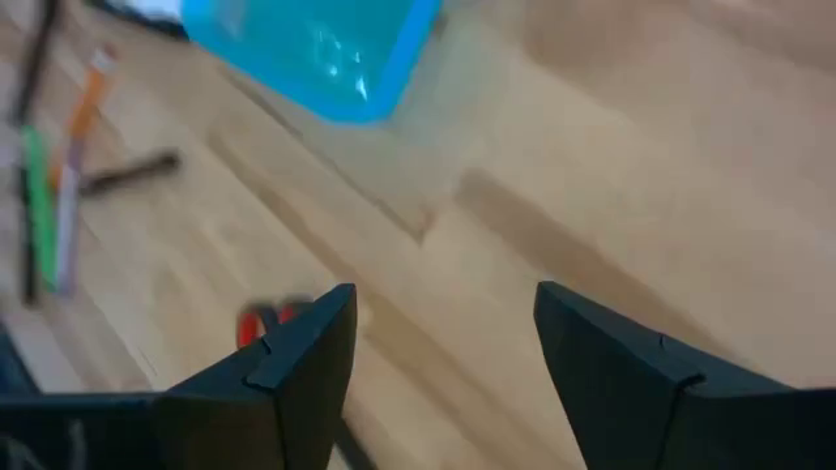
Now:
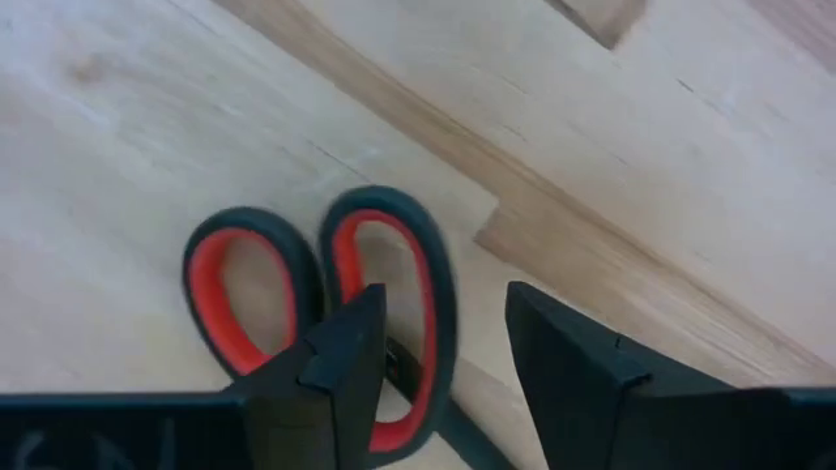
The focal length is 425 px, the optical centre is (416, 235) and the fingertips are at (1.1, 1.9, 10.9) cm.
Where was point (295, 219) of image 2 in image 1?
[276, 309]
